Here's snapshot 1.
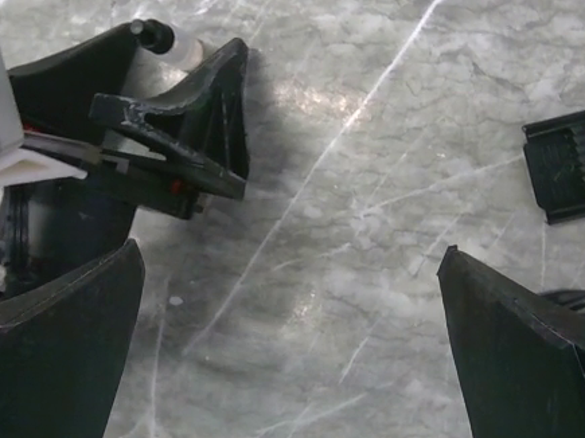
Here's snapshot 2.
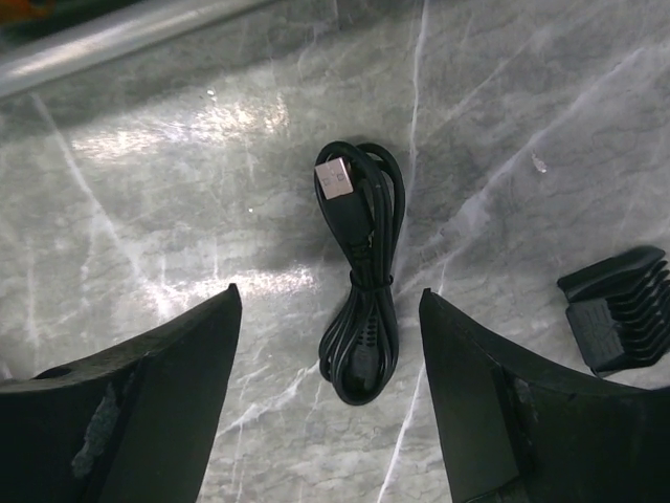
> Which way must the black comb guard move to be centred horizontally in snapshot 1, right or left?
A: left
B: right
A
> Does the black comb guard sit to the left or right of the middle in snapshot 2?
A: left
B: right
B
